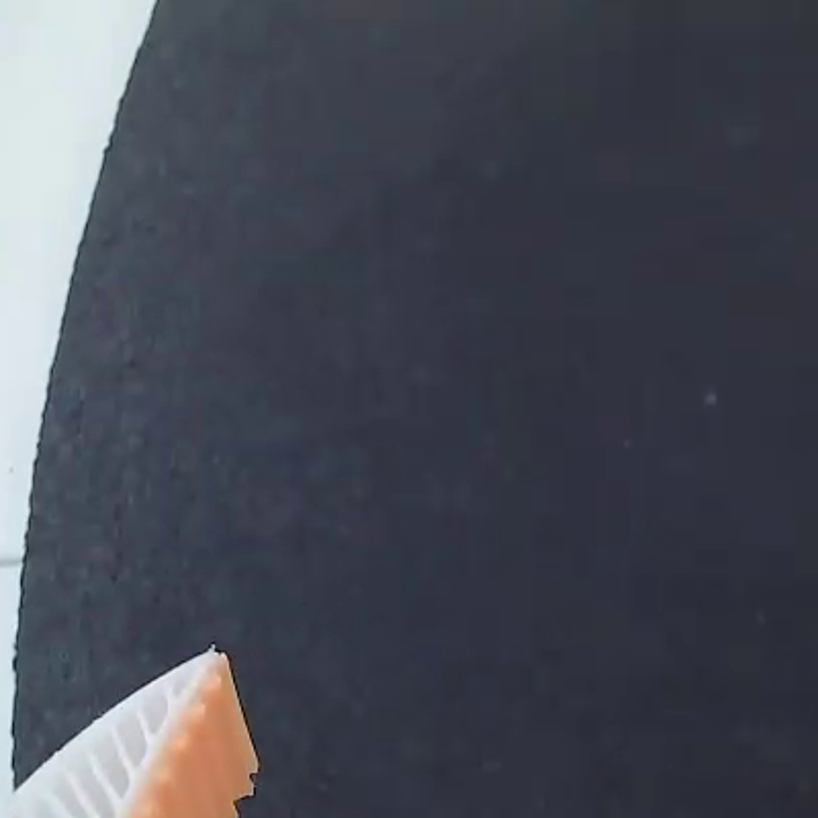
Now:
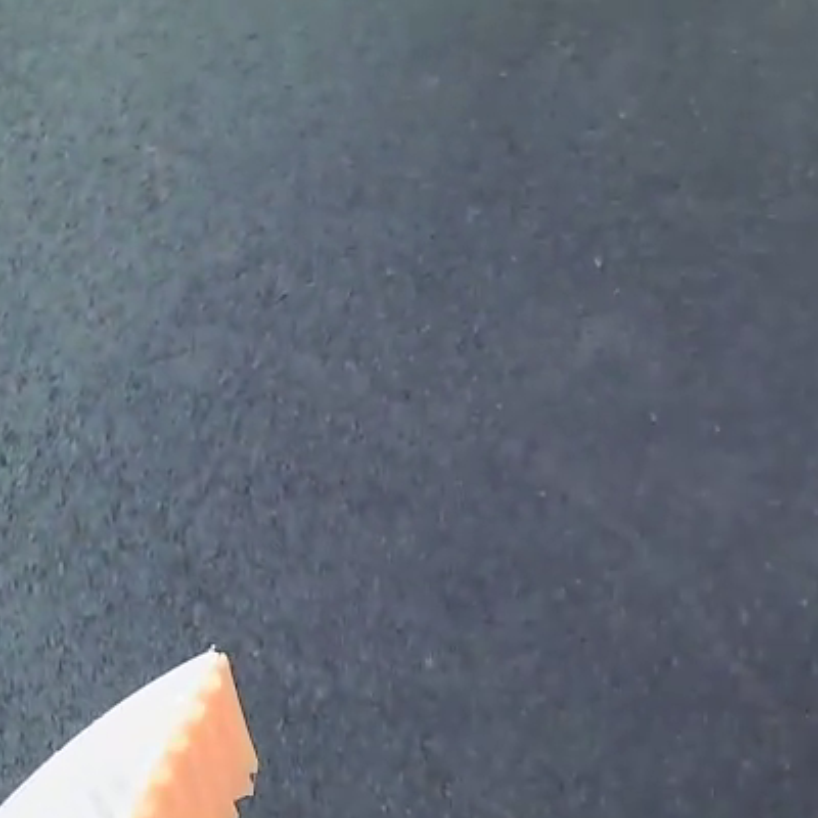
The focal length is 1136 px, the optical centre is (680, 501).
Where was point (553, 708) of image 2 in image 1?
[744, 318]
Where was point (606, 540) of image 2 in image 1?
[766, 232]
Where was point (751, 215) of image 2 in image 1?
out of view
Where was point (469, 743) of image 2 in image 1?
[694, 340]
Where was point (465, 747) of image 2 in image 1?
[691, 342]
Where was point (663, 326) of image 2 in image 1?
[784, 127]
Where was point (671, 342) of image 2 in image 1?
[790, 135]
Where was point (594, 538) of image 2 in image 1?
[758, 231]
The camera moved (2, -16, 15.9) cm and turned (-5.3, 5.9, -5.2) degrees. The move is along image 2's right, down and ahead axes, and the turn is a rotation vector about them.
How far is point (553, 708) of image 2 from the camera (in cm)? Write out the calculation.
In image 1: (744, 318)
Lens distortion: small
With the camera's turn undone = (744, 318) rotated by (5.3, -5.9, 5.2) degrees = (649, 210)
Shift in y = 210 - 708 = -498 px
Pixels from centre = 210 - 501 = -291 px
Depth = (focal length * move down - pixels from centre * move ahead) / shift = (1136 * (-16) - (-291) * 15.9) / (-498) = (-18176 - (-4626.9)) / (-498) = -13549.1 / (-498) = 27.2 cm
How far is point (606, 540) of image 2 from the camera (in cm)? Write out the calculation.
In image 1: (766, 232)
Lens distortion: small
With the camera's turn undone = (766, 232) rotated by (5.3, -5.9, 5.2) degrees = (679, 123)
Shift in y = 123 - 540 = -417 px
Pixels from centre = 123 - 501 = -378 px
Depth = (focal length * move down - pixels from centre * move ahead) / shift = (1136 * (-16) - (-378) * 15.9) / (-417) = (-18176 - (-6010.2)) / (-417) = -12165.8 / (-417) = 29.2 cm
